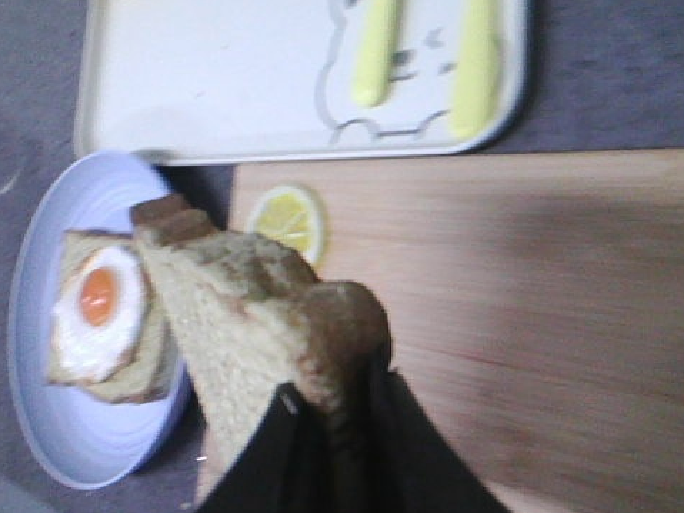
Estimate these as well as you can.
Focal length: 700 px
distance from camera to pixel column 614, row 45, in cm? Roughly is fine. Digits only. -> 28
Checking: how far is pixel column 539, row 303 from my camera right now, in cm? Roughly is fine. Digits only. -> 27
How far from the camera would you say pixel column 414, row 16 is, in cm? Roughly is fine. Digits only. -> 35
Tell me the distance from the viewpoint to pixel column 454, row 407. Measure in cm. Roughly is fine. Digits only. -> 29
Pixel column 414, row 16 is how far from pixel column 614, row 45, in cm? Roughly is fine. Digits only. -> 10
